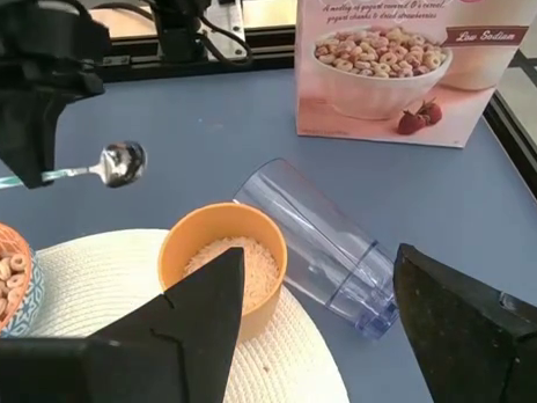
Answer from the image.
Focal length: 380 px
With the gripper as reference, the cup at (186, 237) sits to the left.
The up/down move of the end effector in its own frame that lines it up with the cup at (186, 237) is 5.6 centimetres down.
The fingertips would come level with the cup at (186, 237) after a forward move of 12.8 centimetres.
